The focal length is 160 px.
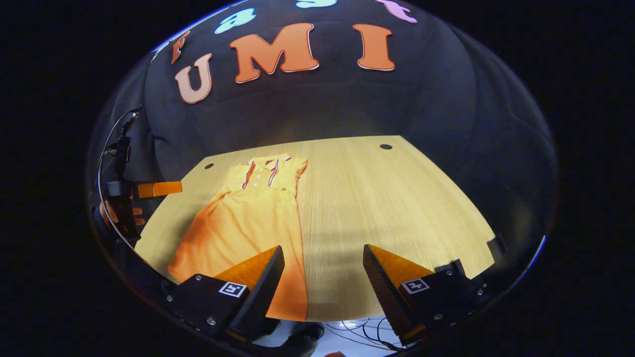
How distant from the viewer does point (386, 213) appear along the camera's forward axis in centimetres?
31.2

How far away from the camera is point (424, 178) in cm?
39.2

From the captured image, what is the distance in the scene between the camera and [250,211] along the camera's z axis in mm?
349

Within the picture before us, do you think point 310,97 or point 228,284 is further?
point 310,97

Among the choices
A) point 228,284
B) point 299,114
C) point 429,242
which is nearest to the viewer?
point 228,284

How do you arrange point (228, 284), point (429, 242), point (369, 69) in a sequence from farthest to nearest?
point (369, 69) → point (429, 242) → point (228, 284)

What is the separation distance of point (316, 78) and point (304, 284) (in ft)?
2.30

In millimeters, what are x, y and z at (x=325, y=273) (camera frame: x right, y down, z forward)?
(11, 167, 218)

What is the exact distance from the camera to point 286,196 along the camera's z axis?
388mm

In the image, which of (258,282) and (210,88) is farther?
(210,88)

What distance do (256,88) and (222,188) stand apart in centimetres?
47.0

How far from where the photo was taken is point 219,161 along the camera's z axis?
0.67 meters

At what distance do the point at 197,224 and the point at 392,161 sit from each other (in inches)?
24.37

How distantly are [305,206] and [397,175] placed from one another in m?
0.28

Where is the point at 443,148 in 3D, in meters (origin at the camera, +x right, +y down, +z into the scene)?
(0.576, -0.174, 0.557)

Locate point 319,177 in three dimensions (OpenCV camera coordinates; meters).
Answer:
(0.002, -0.016, 0.460)

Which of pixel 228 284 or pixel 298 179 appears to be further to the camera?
pixel 298 179

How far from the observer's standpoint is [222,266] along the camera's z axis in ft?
0.73

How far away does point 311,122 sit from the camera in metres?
0.66

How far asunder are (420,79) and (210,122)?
1.02 m

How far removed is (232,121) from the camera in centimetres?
62.9

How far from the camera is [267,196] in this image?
0.39m

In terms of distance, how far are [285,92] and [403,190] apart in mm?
583
